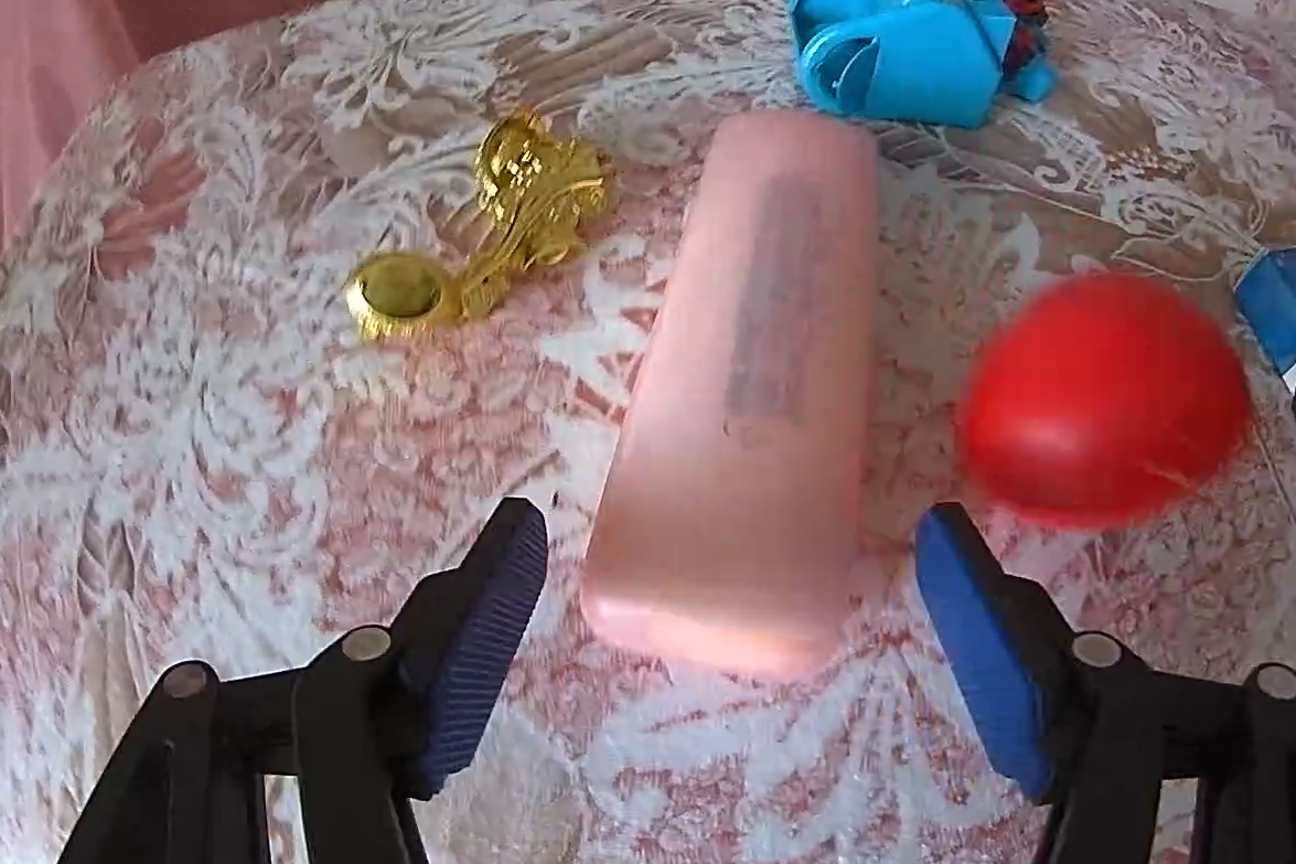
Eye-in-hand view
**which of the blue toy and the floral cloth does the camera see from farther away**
blue toy

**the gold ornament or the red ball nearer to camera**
red ball

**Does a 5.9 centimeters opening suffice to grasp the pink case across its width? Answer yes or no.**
yes

